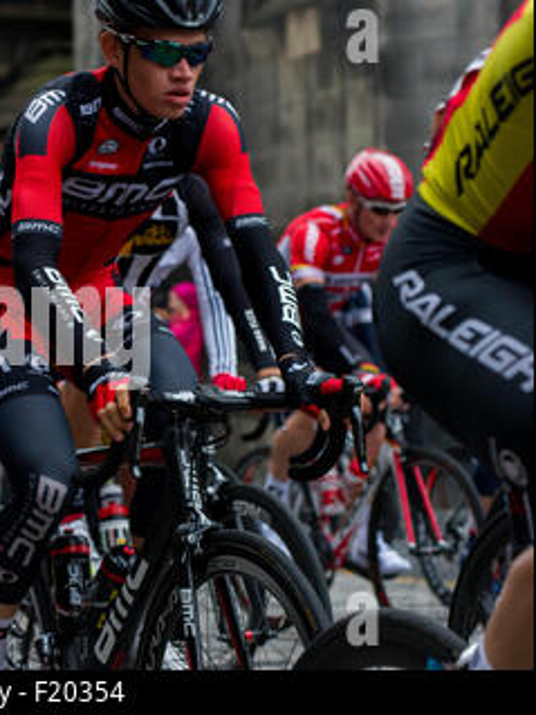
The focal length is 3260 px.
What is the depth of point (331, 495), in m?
16.828
